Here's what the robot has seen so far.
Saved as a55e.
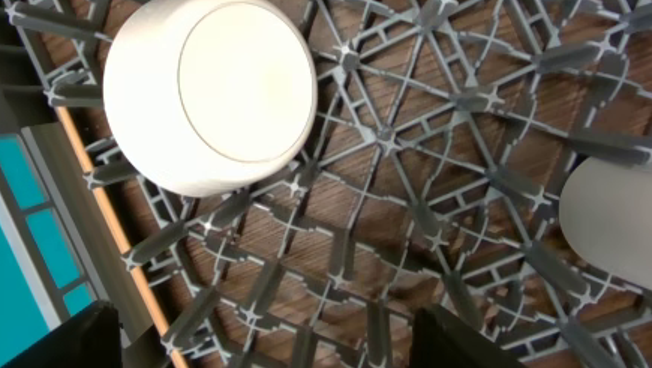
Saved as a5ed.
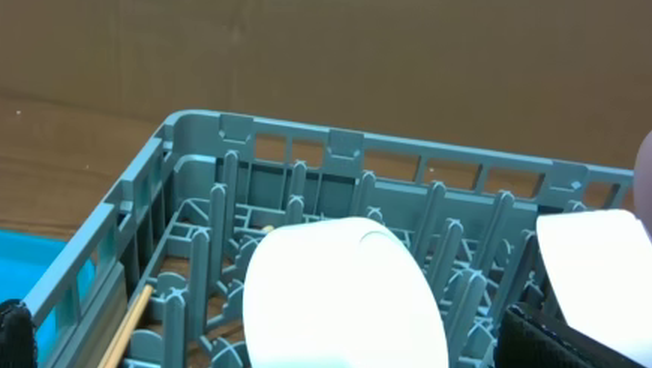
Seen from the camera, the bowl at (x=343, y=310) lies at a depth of 8.2 inches.
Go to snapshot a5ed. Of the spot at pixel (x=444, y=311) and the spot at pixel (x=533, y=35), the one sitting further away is the spot at pixel (x=533, y=35).
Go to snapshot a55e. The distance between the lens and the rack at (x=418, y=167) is 13.0 inches.
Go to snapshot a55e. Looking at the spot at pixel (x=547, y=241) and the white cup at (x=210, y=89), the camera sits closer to the white cup at (x=210, y=89).
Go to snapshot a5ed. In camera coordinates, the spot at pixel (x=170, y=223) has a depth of 15.8 inches.
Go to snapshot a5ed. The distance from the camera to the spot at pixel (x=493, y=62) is 22.8 inches.
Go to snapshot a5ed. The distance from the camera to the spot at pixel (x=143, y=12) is 22.3 inches.
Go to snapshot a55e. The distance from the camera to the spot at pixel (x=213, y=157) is 9.0 inches.
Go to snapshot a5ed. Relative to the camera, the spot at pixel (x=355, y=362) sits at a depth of 7.9 inches.
